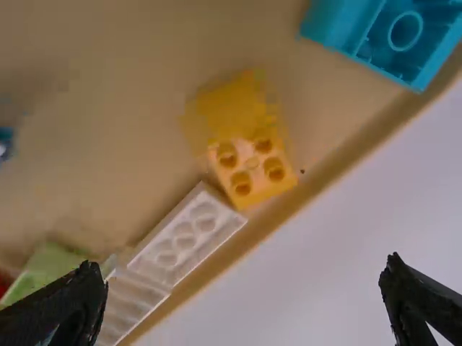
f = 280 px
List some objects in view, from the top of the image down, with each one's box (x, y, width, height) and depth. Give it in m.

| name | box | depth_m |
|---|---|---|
| blue toy brick | [300, 0, 162, 92] | 0.100 |
| yellow toy brick | [183, 71, 114, 139] | 0.112 |
| white toy brick | [128, 182, 119, 106] | 0.141 |

